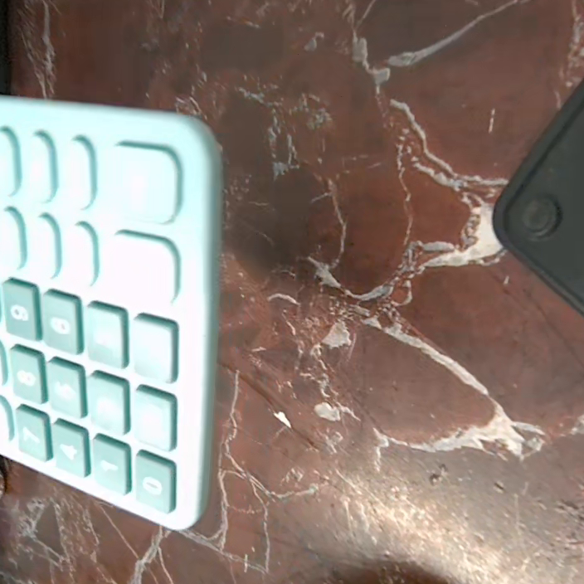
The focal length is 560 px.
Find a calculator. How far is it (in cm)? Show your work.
Position in the image: (26, 307)
Opposite edges: (2, 454), (16, 98)
Span in the image = √((16 - 2)² + (454 - 98)²) = 356 px
Actual span ≈ 11.6 cm
Distance from the camera = focal length × actual span / span in the image = 560 × 11.6 / 356 = 18.2 cm
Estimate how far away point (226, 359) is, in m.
0.286
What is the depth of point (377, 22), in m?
0.214
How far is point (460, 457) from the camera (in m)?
0.206
